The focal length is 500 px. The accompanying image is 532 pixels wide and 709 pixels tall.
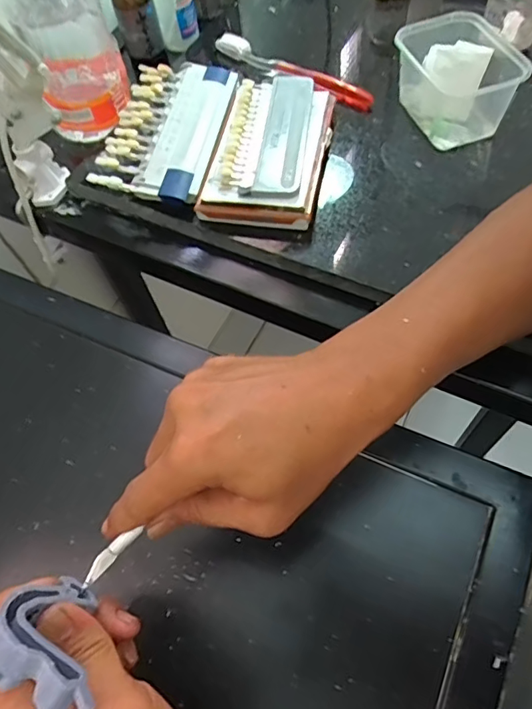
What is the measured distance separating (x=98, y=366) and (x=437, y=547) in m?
0.312

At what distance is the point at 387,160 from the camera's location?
439mm

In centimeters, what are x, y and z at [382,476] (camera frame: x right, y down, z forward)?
(8.9, 9.3, 38.1)

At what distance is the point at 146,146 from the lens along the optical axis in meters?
0.449

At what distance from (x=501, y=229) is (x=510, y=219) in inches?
0.44

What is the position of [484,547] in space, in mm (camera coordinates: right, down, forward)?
(153, 135, 352)

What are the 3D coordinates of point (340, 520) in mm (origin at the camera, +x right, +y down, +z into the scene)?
(55, 122, 368)

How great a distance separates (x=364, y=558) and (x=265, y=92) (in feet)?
1.330

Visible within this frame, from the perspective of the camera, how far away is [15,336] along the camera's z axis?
46.9 centimetres

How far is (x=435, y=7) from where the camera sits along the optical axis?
1.862 ft

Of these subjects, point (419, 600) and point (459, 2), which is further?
point (459, 2)

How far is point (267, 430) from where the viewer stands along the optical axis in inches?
9.48

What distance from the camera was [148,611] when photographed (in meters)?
0.349

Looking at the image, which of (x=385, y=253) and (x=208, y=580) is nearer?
(x=208, y=580)

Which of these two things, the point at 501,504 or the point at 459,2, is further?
the point at 459,2

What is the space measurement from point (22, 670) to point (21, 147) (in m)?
0.406

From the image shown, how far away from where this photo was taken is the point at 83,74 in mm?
462

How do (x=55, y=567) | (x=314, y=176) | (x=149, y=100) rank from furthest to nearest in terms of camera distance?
(x=149, y=100)
(x=314, y=176)
(x=55, y=567)

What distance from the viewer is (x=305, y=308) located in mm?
443

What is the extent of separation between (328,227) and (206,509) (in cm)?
25.0

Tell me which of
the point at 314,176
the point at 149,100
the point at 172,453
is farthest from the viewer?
the point at 149,100

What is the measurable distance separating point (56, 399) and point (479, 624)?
364 mm

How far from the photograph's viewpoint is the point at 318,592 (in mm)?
346
